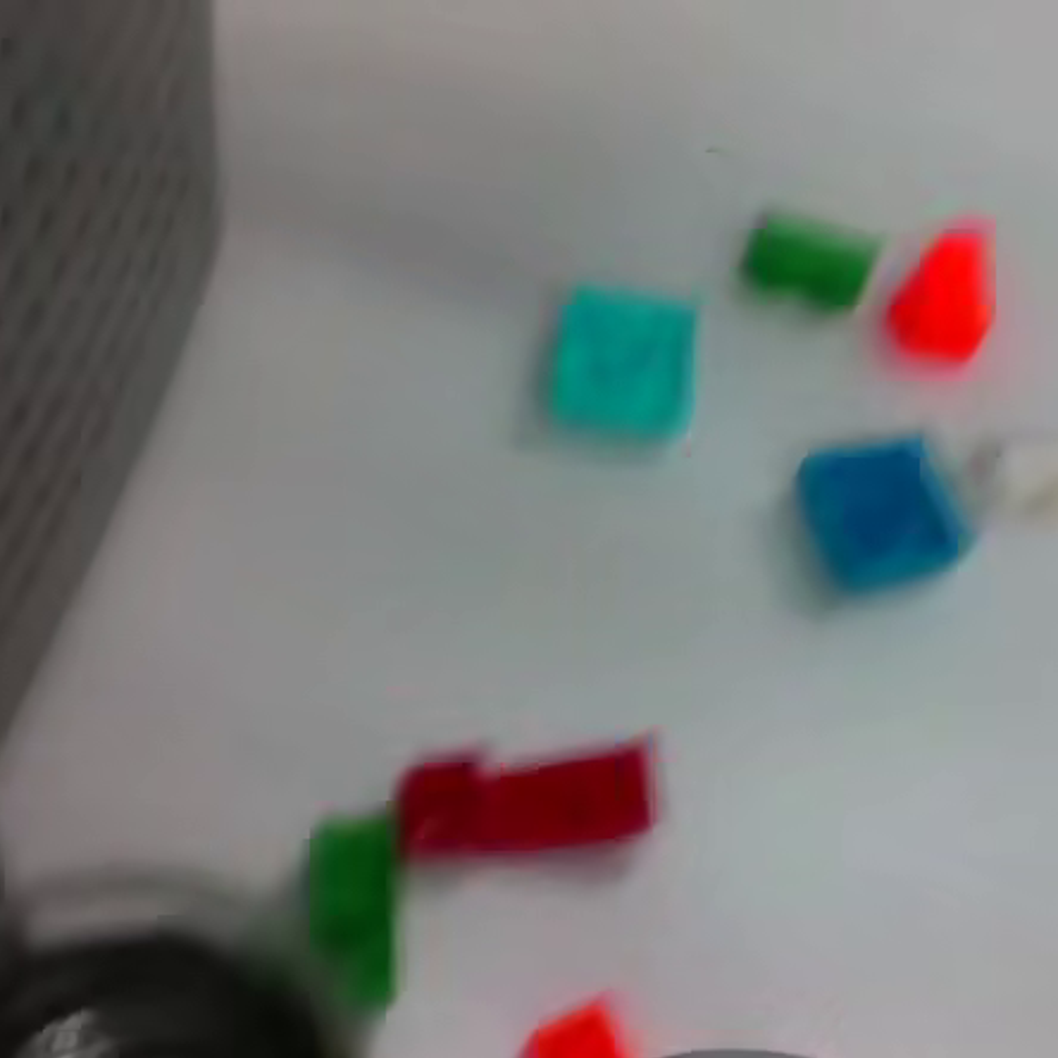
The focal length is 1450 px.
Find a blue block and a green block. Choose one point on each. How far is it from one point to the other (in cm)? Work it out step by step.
Blue block: pixel (890, 523), depth ≈ 32.4 cm
Green block: pixel (811, 260), depth ≈ 36.0 cm
Offset across the image ≈ 6.8 cm
Depth offset = 36.0 - 32.4 = 3.6 cm
Total distance = sqrt(offset across the image^2 + depth offset^2) = sqrt(6.8^2 + 3.6^2) = 7.7 cm
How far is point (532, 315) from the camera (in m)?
0.349
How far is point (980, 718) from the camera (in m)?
0.314
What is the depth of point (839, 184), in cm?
39.3
